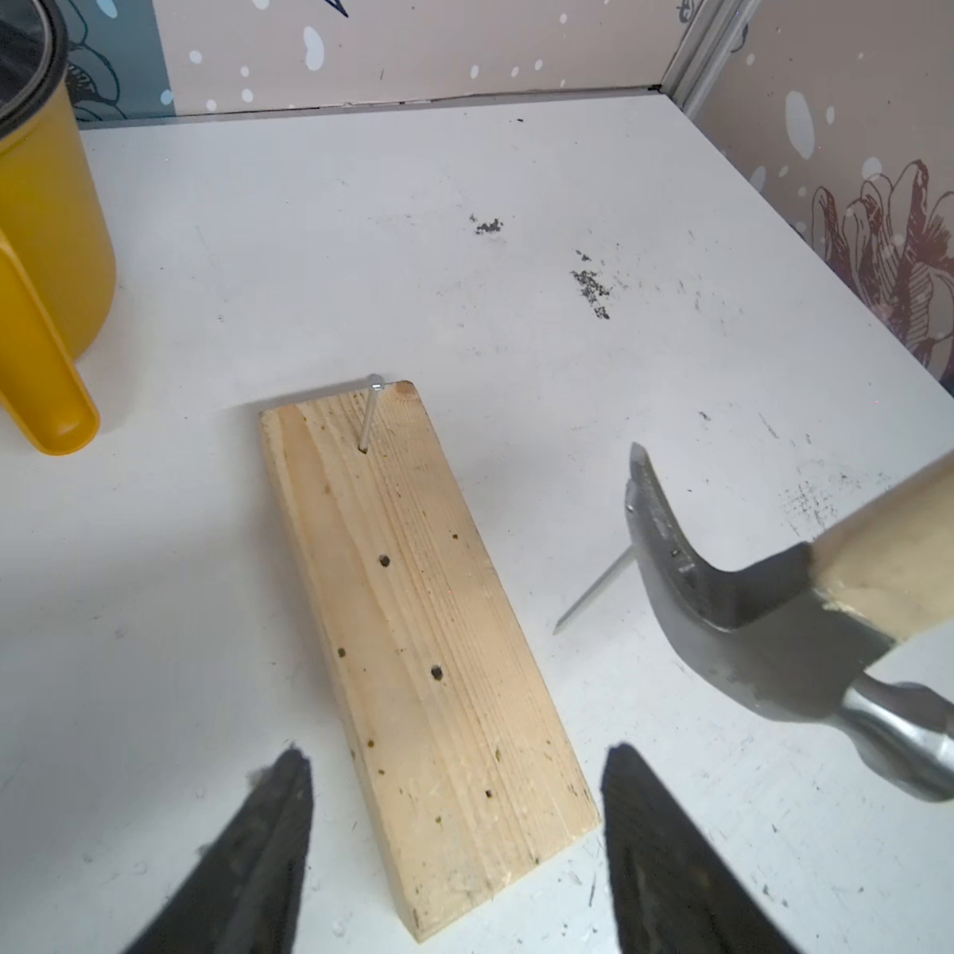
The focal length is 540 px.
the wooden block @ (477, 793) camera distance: 198 mm
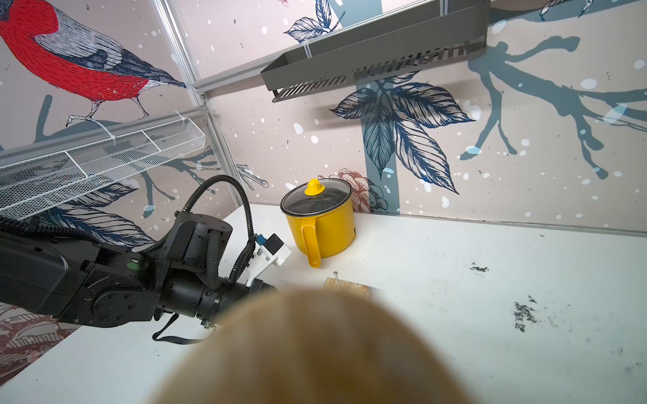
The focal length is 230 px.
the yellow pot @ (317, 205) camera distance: 490 mm
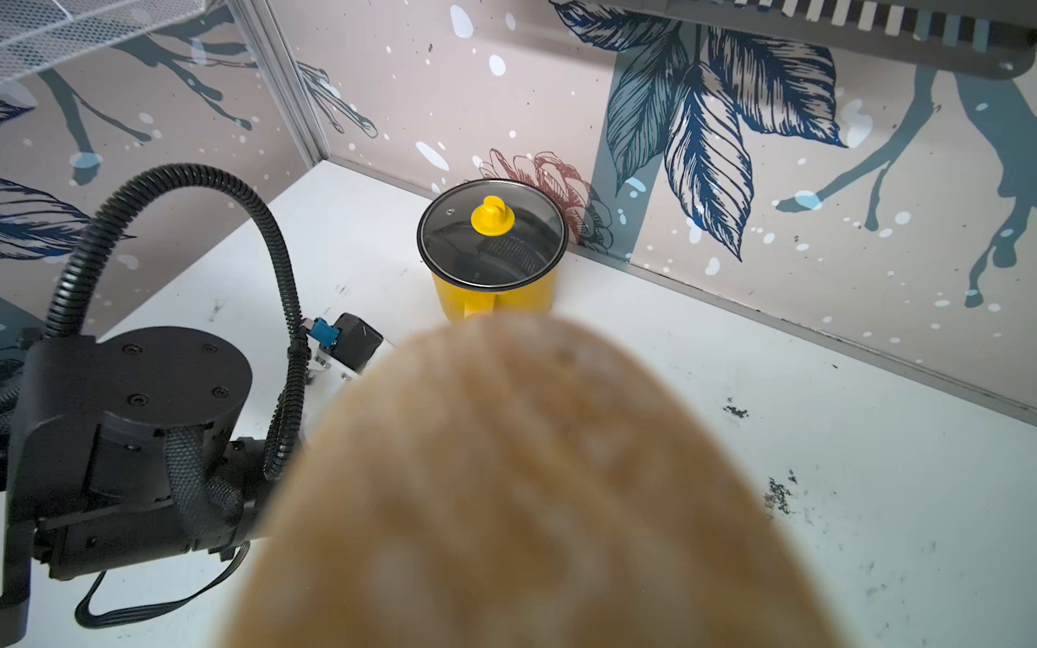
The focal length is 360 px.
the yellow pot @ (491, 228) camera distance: 402 mm
